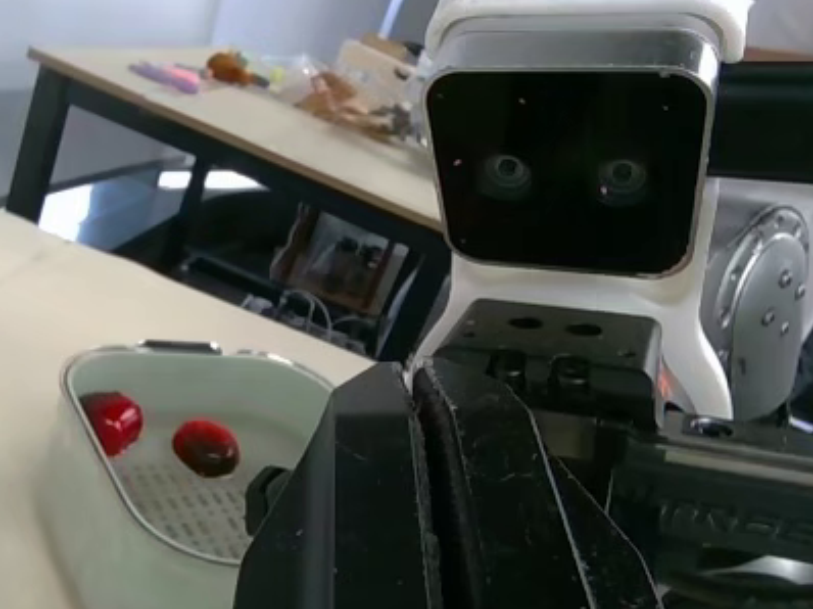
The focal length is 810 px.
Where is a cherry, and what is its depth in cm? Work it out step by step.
Location: (115, 415)
Edges: (104, 393), (129, 447)
Span in the image = √((129 - 104)² + (447 - 393)²) = 60 px
Physical span ≈ 2.7 cm
Depth = focal length × physical span / span in the image = 810 × 2.7 / 60 = 36.5 cm
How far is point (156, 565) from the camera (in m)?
0.287
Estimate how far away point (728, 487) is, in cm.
12.4
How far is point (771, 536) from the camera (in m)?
0.126
